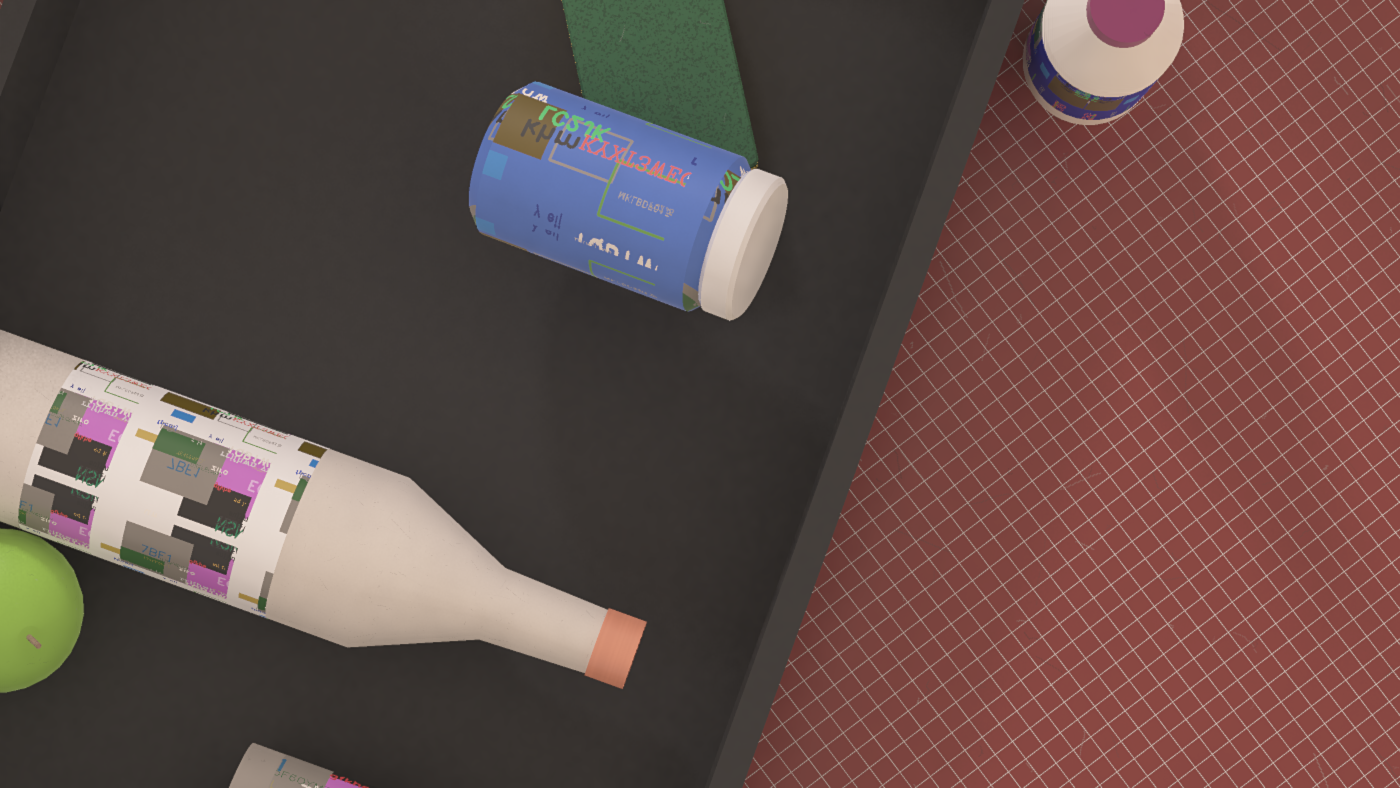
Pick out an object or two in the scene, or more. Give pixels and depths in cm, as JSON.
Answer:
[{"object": "jar", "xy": [626, 201], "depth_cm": 133.5}]

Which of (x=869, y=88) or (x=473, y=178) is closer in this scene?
(x=473, y=178)

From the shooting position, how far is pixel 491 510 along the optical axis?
1.431 m

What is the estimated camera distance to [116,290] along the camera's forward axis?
143.7 centimetres

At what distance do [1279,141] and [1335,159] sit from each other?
0.084 feet

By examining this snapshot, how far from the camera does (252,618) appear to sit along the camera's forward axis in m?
1.428

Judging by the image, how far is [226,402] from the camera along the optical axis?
4.704ft

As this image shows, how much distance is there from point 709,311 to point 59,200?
11.82 inches

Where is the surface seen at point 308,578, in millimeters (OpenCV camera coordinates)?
(-161, 76, 1356)

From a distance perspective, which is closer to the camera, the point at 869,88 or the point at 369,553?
the point at 369,553

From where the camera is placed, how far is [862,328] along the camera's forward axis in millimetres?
1437

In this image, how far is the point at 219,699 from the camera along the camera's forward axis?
1425 mm

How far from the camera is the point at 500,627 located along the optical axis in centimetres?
137.6

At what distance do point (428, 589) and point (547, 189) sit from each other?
173 millimetres

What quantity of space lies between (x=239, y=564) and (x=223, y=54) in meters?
0.236

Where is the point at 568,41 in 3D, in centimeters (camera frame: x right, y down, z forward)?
(-5.8, -15.5, 144.5)

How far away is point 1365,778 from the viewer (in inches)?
56.22
